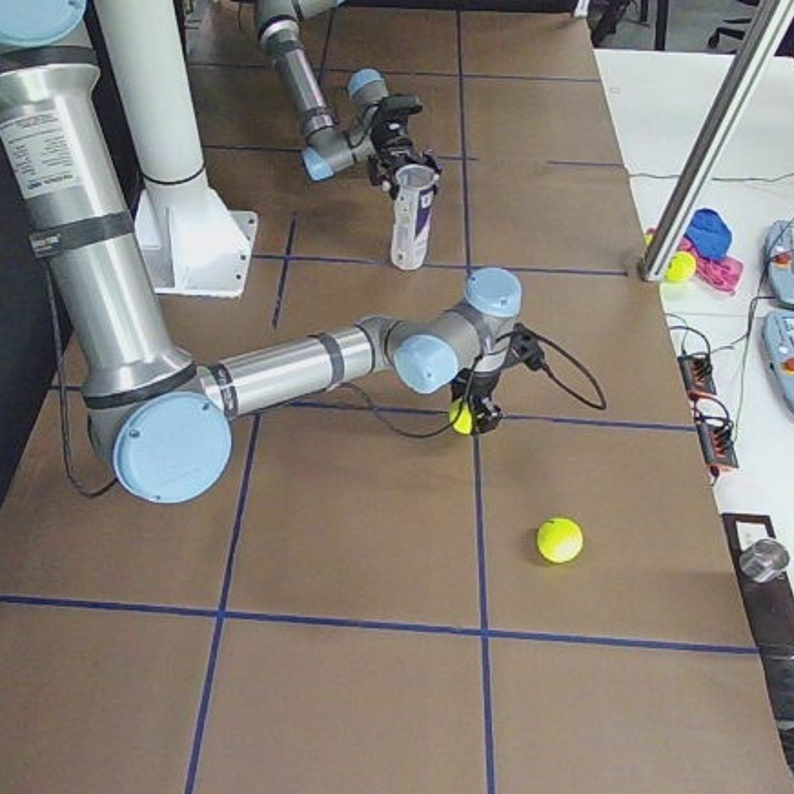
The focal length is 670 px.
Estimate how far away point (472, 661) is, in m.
0.98
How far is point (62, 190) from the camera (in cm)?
58.9
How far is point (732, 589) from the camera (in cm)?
104.3
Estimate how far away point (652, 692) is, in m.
0.95
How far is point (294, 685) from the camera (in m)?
0.96
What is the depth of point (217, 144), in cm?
172.1
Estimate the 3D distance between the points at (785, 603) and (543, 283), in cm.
75.0
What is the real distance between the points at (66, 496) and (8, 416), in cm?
28.2
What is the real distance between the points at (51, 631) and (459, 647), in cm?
60.9
